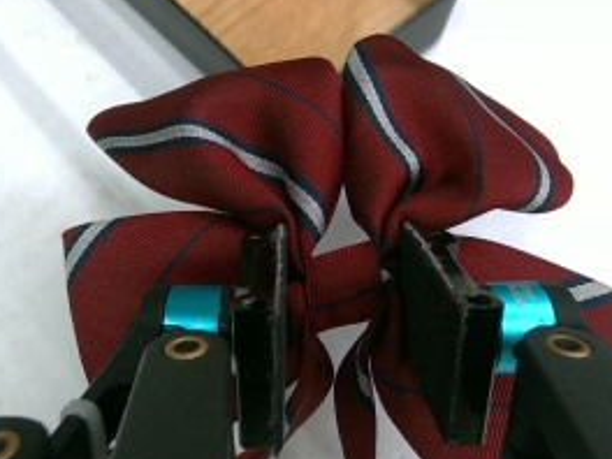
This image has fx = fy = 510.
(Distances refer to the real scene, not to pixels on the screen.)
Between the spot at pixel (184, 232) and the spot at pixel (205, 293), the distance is 1.8 centimeters.
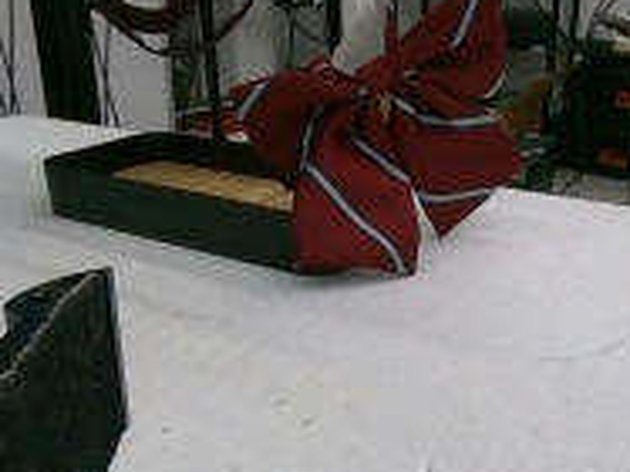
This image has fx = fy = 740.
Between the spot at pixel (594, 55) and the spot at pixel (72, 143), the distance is 236.3 centimeters.
